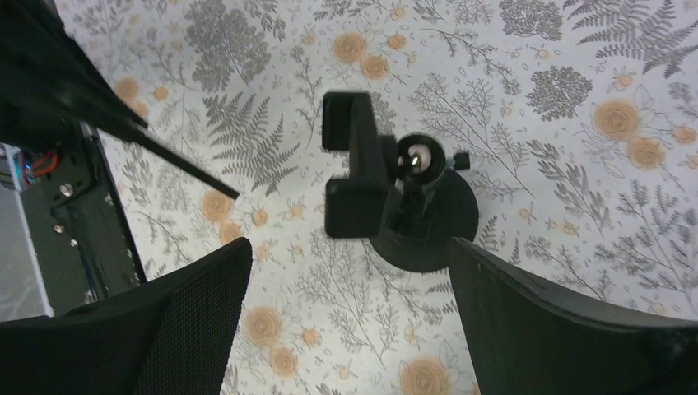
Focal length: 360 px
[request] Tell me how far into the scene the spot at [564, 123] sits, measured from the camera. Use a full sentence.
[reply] From where the picture was taken, the spot at [564, 123] is about 35.3 cm away.
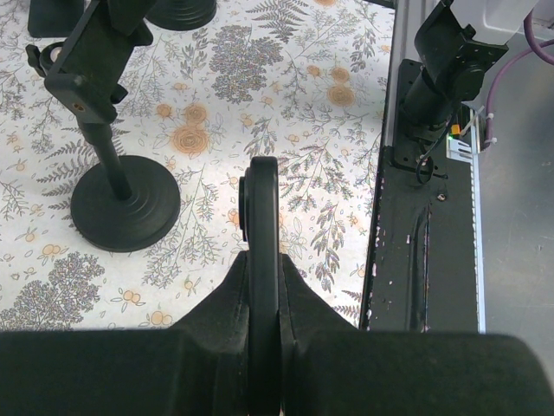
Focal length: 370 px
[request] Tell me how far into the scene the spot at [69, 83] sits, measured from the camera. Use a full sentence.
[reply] From where the picture was taken, the spot at [69, 83] is about 19.8 cm away.
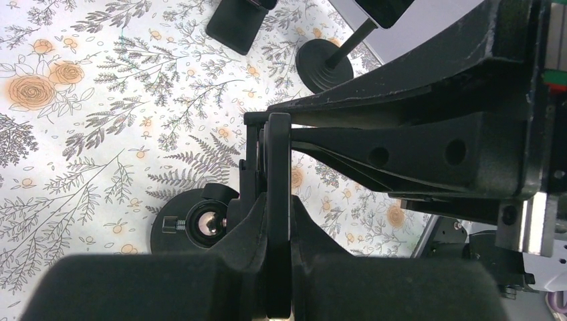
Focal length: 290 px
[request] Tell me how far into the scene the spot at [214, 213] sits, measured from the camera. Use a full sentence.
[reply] From where the picture was taken, the spot at [214, 213] is about 32.2 cm away.
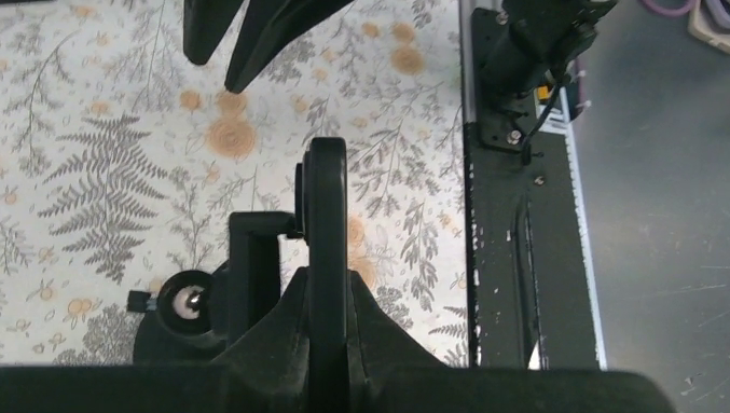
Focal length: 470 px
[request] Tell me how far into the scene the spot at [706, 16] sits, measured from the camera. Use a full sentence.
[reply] From where the picture was taken, the spot at [706, 16] is about 69.1 cm away.
